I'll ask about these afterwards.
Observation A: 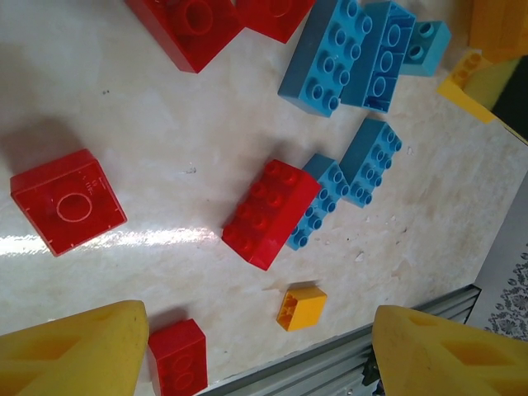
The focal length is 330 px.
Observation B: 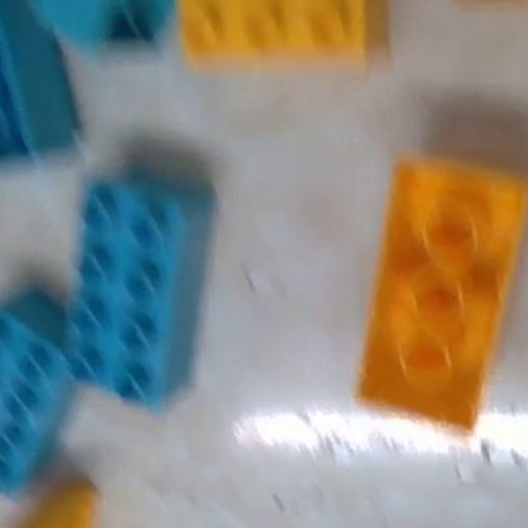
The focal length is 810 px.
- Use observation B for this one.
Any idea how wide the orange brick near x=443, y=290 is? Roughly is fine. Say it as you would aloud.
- Thirty-one millimetres
